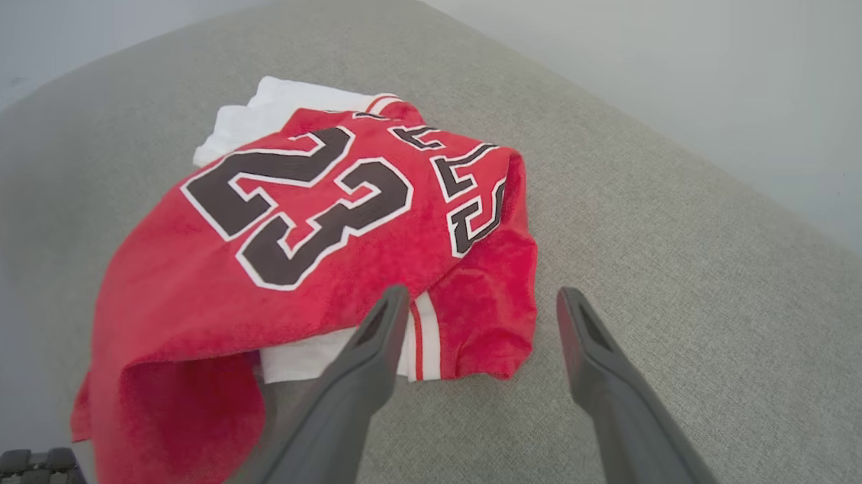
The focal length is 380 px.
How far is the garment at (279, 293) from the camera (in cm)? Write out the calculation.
Physical span ≈ 20.3 cm
Opposite edges: (90, 370), (524, 195)
Span in pixels = √((524 − 90)² + (370 − 195)²) = 468 px
Depth = focal length × physical span / span in pixels = 380 × 20.3 / 468 = 16.5 cm
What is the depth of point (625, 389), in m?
0.07
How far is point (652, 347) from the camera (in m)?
0.22
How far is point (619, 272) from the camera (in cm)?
24.9
